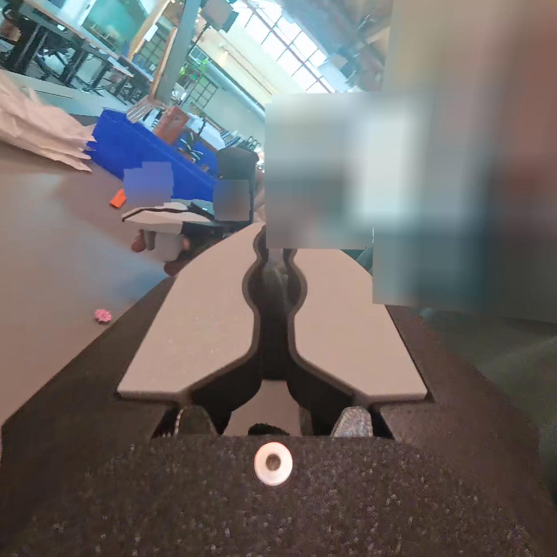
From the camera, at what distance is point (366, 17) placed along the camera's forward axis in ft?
12.918

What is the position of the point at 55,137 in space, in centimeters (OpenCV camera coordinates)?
(-36.1, -23.2, 48.4)

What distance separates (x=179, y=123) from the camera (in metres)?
0.994

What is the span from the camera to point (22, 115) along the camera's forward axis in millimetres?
419

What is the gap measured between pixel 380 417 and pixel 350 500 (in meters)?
0.018

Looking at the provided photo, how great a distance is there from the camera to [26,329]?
0.786ft

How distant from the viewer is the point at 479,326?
1.085ft

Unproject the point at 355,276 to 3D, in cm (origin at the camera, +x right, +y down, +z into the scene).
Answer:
(2.4, -0.1, 9.6)

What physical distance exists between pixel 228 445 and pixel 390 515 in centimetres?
2.6

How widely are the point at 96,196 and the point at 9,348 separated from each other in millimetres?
337

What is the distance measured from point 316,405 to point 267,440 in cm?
2.3

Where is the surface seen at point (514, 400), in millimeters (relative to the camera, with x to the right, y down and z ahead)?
(199, 100, 272)

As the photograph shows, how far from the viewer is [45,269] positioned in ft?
0.972

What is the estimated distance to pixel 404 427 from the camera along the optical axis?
0.200 ft

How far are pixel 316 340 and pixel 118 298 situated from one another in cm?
31.8

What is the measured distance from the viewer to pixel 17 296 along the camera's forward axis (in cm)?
25.5

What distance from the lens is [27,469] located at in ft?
0.179

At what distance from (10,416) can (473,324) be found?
0.393m
